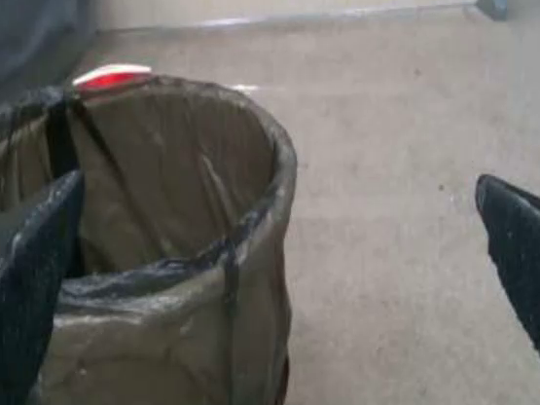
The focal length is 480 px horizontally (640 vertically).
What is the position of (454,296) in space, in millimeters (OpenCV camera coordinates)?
(224, 86, 608)

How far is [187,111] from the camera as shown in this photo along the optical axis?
419 mm

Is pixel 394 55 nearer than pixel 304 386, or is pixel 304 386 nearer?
pixel 304 386

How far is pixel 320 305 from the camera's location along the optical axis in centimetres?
60.6

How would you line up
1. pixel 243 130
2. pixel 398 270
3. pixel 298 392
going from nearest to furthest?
pixel 243 130 < pixel 298 392 < pixel 398 270

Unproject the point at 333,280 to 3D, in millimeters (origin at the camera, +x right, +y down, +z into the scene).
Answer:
(82, 76, 637)

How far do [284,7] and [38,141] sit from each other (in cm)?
117.0

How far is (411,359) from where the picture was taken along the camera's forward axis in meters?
0.539

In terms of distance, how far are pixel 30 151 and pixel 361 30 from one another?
112.4 cm

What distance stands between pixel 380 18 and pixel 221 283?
130.1 cm

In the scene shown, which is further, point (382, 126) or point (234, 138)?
point (382, 126)

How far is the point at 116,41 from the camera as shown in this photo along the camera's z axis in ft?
4.627

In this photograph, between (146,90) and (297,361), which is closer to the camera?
(146,90)

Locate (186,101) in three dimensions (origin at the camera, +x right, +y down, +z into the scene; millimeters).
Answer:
(-74, -66, 415)

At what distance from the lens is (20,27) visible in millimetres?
948

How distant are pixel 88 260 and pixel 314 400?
25.4 centimetres

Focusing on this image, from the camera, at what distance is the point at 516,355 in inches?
21.25

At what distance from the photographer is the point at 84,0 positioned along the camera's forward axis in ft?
4.087

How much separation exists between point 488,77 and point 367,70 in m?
0.260

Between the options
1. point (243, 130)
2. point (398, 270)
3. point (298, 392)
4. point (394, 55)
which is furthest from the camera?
point (394, 55)

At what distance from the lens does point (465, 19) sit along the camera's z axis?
137.7 centimetres

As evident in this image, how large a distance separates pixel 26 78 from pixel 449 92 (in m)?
0.912

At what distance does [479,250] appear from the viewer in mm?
670
